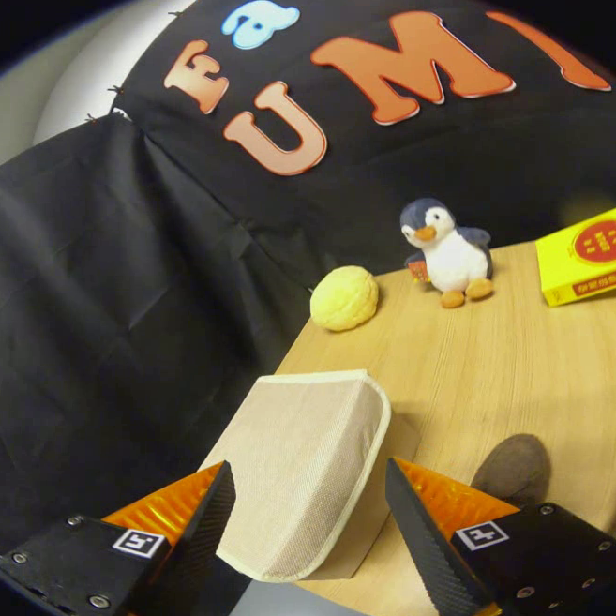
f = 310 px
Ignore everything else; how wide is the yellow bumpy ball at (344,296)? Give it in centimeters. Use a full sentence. The yellow bumpy ball at (344,296) has a width of 15.9 centimeters.
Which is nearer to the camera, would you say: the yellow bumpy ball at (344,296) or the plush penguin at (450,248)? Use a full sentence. Out of the yellow bumpy ball at (344,296) and the plush penguin at (450,248), closest to the camera is the plush penguin.
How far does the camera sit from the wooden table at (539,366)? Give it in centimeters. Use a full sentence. The camera is separated from the wooden table at (539,366) by 34.6 centimeters.
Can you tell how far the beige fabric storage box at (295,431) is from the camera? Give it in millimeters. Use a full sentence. In this image, the depth of the beige fabric storage box at (295,431) is roughly 308 millimeters.
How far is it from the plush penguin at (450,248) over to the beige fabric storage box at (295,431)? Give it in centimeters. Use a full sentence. A straight line from the plush penguin at (450,248) to the beige fabric storage box at (295,431) would be 47.2 centimeters long.
